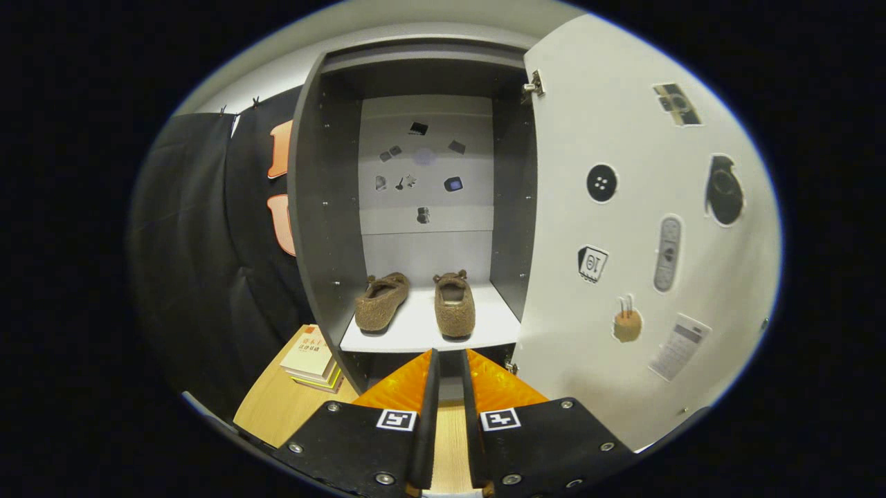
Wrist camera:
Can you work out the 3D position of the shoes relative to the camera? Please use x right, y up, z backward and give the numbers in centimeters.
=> (0.7, -9.7, -39.7)
